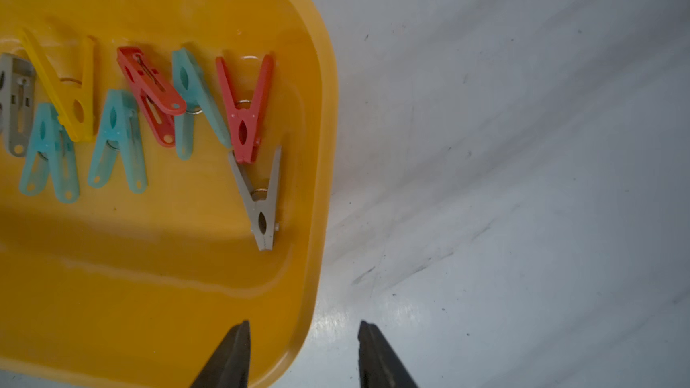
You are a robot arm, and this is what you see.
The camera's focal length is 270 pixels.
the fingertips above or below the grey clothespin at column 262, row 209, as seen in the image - below
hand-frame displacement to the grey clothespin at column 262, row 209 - 2.6 cm to the left, 0.8 cm up and 6.9 cm forward
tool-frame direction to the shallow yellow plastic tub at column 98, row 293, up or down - down
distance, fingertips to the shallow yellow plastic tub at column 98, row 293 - 14.1 cm
